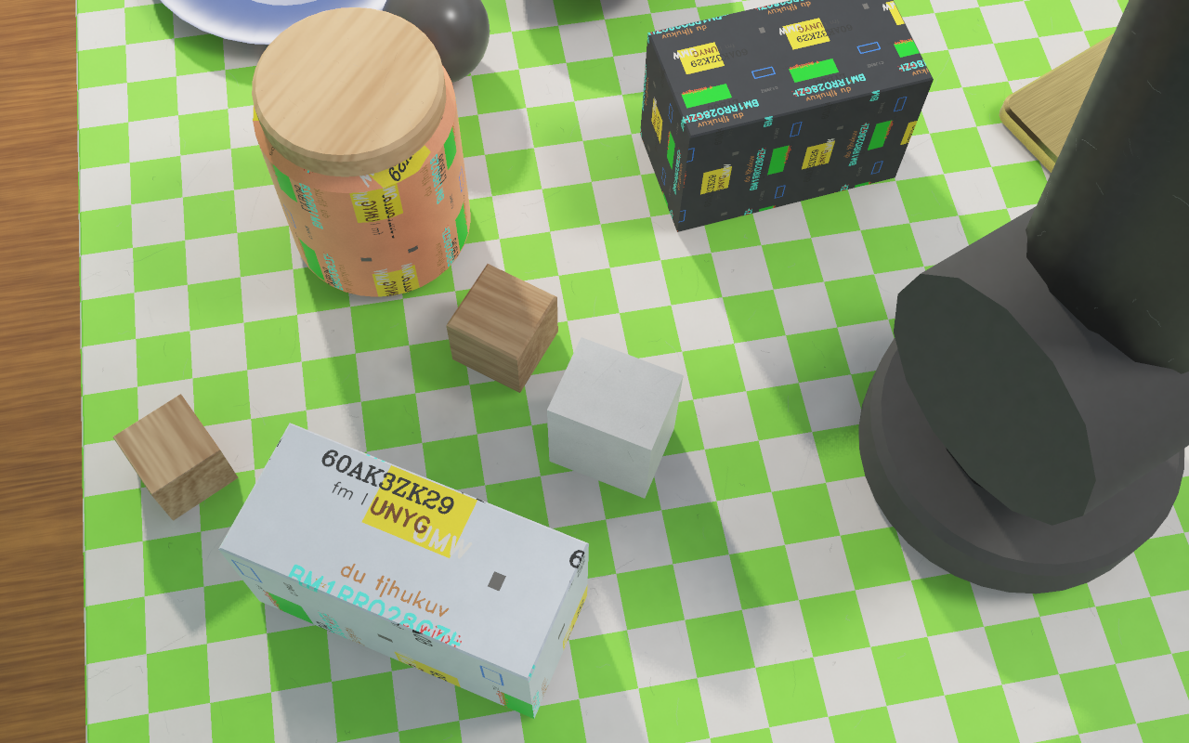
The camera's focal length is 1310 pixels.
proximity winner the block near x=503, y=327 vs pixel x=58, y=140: The block near x=503, y=327
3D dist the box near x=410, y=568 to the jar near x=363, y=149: 0.17 m
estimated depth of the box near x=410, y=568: 0.51 m
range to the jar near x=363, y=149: 0.54 m
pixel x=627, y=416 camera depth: 0.56 m
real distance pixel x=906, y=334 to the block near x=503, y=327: 0.18 m
